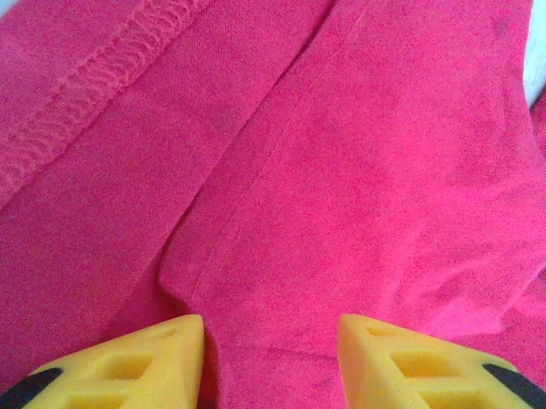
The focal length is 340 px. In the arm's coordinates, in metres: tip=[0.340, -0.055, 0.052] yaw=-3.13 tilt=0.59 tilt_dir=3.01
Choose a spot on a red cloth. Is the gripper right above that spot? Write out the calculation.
Red cloth: at (299, 164)
Spot straight below the gripper: (227, 279)
Error right in the image ≈ 0.029 m
Error up in the image ≈ 0.034 m
Image right, in the arm's axes = (cos(yaw), sin(yaw)) = (cos(-3.13), sin(-3.13)) = (-1.000, -0.012)
Image up, in the arm's axes = (-sin(yaw), cos(yaw)) = (0.012, -1.000)
Move = error right · image right + error up · image up = 0.029 · (-1.000, -0.012) + 0.034 · (0.012, -1.000) = (-0.029, -0.034) m
Goal = tip + move = (0.340, -0.055) + (-0.029, -0.034) = (0.311, -0.089) m
Distance to move = √((-0.029)² + (-0.034)²) = 0.045 m
Lined up (within 0.02 m)? 0.045 ≥ 0.02, so no
